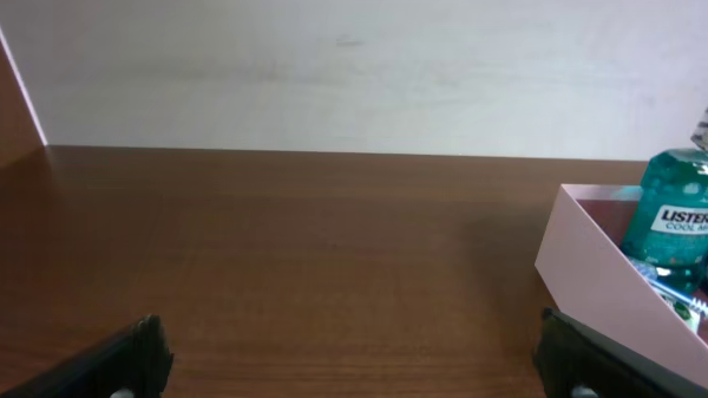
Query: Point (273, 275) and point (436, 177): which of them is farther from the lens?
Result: point (436, 177)
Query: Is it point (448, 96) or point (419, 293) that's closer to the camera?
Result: point (419, 293)
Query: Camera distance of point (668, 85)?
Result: 0.551 m
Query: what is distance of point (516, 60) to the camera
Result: 0.546 m
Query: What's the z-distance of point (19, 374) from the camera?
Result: 0.274 m
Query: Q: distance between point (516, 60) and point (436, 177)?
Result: 0.203 m
